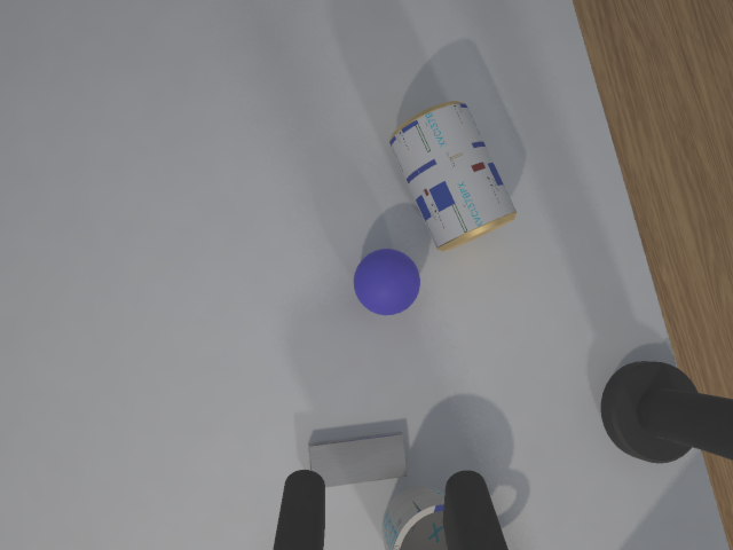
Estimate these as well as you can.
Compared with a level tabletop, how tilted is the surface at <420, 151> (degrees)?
44
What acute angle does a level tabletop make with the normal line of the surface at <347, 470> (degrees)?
90
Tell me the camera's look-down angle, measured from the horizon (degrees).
80
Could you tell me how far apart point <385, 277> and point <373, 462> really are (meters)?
0.157
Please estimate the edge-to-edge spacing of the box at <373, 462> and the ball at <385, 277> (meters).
0.101
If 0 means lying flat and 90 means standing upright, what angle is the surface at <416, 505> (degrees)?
88
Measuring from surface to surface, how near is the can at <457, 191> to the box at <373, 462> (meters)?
0.159
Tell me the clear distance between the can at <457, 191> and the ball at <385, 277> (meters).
0.024
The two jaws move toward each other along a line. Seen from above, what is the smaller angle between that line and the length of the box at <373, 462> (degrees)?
6
